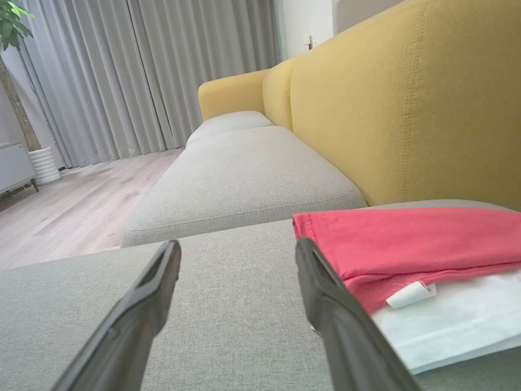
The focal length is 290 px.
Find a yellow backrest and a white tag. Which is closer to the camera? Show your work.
Yellow backrest: at (428, 92), depth ≈ 46.8 cm
White tag: at (415, 292), depth ≈ 19.3 cm
Compare the depths: 19.3 < 46.8
Closer: white tag
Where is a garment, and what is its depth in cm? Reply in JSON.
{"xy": [389, 247], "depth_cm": 22.9}
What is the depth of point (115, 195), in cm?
213.4
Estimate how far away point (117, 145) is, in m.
3.631
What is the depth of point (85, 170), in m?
3.355
